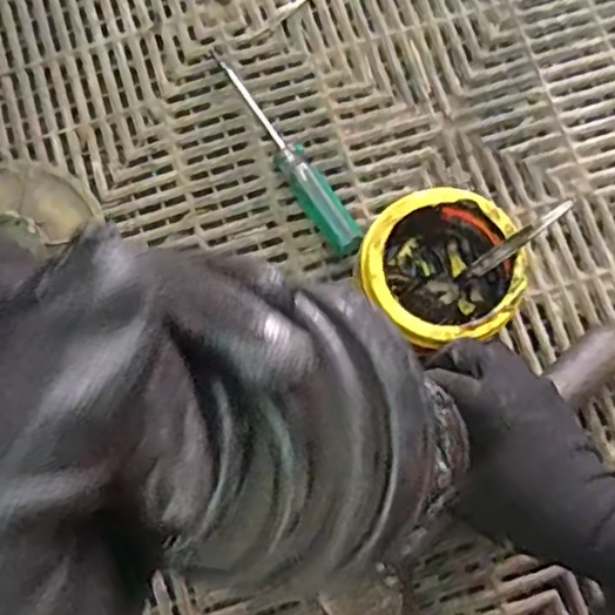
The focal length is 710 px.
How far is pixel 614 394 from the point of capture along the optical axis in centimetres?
51.0

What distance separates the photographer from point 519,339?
517mm

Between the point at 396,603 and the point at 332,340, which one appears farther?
the point at 396,603

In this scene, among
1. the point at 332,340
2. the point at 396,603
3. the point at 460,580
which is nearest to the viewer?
the point at 332,340

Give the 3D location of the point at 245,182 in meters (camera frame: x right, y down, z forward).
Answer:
(-0.046, -0.093, 0.522)

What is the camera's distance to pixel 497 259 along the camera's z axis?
0.46 metres

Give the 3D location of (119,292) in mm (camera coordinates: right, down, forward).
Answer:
(-30, -2, 113)

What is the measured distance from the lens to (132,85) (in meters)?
0.53

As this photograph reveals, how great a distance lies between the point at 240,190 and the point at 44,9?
21.4 cm

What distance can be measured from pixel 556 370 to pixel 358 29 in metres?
0.29

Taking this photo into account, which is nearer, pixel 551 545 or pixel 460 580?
pixel 551 545

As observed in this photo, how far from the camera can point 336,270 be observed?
52.1cm

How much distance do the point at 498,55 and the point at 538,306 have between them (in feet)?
0.64

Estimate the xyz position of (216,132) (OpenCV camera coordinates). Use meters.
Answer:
(-0.069, -0.133, 0.528)

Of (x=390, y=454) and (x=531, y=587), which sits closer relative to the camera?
(x=390, y=454)

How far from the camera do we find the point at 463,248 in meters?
0.51

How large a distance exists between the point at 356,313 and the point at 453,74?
40.4 cm

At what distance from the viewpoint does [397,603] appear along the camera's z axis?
0.45m

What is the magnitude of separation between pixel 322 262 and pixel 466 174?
127 millimetres

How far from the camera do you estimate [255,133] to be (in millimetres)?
526

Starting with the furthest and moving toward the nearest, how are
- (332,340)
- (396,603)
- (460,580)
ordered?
1. (460,580)
2. (396,603)
3. (332,340)

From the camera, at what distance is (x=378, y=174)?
530 mm

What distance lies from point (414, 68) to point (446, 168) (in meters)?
0.08
